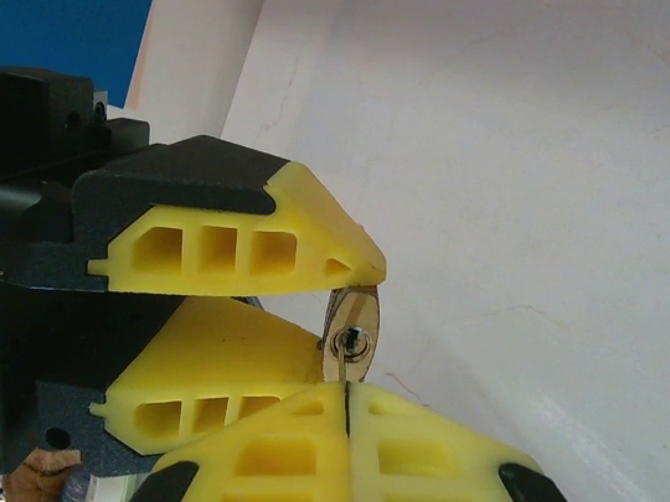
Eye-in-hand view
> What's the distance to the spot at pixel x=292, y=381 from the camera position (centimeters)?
about 12 centimetres
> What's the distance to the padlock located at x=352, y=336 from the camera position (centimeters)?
about 12 centimetres
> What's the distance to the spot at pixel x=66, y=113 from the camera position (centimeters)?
about 12 centimetres
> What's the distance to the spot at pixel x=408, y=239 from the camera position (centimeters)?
about 29 centimetres
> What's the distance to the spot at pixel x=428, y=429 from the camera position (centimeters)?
about 7 centimetres
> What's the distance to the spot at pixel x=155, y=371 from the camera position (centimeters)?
about 12 centimetres
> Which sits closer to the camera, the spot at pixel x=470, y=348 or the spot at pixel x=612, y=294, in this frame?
the spot at pixel x=612, y=294
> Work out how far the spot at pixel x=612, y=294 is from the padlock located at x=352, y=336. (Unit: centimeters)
about 11 centimetres
